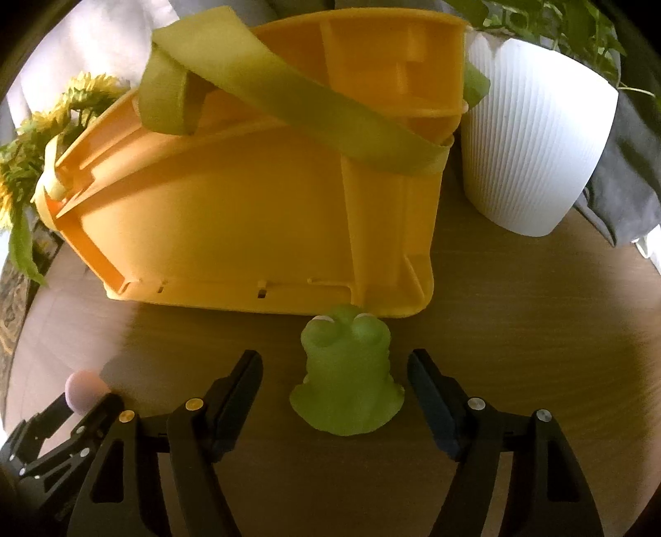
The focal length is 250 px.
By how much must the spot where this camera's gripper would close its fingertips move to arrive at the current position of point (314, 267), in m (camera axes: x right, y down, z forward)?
(-0.011, -0.045, 0.003)

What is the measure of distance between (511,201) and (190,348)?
258 mm

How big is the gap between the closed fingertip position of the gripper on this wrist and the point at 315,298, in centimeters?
3.3

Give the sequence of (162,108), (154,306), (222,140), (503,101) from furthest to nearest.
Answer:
(154,306), (503,101), (222,140), (162,108)

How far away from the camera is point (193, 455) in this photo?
4.9cm

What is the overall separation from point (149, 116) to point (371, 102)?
6.5 centimetres

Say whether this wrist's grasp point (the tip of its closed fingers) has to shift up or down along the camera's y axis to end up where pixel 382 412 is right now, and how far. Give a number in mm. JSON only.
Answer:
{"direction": "down", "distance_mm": 20}

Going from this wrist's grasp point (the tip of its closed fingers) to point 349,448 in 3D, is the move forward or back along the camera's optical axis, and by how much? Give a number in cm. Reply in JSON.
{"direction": "back", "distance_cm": 2.3}

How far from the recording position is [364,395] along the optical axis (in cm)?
10.0

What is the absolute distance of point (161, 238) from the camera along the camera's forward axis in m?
0.124

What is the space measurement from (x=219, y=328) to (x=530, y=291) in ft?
0.713

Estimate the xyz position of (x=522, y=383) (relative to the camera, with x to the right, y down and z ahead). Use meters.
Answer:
(0.108, 0.057, 0.108)

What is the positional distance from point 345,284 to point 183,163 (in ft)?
0.335

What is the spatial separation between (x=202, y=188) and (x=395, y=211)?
0.262 feet

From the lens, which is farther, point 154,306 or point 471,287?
point 154,306

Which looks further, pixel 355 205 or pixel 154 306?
pixel 154 306

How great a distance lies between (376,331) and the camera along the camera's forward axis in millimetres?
100

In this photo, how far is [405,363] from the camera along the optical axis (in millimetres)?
129

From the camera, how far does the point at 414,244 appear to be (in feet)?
0.420

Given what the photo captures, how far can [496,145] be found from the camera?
0.131 m

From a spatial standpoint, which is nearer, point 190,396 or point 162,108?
point 162,108

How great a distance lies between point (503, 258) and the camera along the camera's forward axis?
161 millimetres

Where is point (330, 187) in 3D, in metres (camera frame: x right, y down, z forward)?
(-0.001, -0.035, 0.087)

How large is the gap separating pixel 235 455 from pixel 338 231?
127 mm

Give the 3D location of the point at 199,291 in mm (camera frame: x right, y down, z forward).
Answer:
(-93, 6, 158)

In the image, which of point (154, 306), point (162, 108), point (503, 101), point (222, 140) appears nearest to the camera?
point (162, 108)

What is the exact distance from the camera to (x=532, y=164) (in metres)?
0.118
